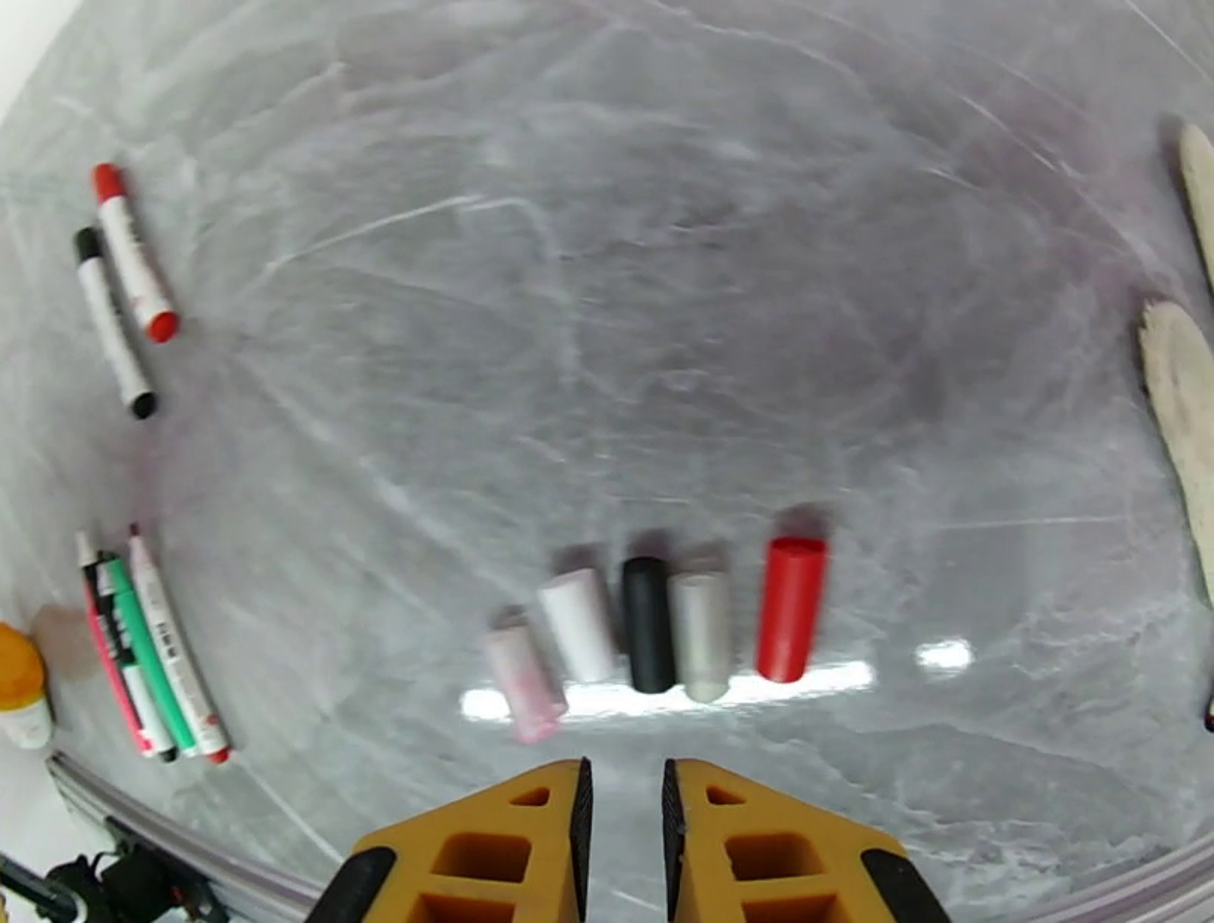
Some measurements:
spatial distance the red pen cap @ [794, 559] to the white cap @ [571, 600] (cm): 6.4
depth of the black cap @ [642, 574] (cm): 17.4
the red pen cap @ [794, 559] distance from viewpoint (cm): 15.9
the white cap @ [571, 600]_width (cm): 1.6
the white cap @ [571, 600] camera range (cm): 18.0
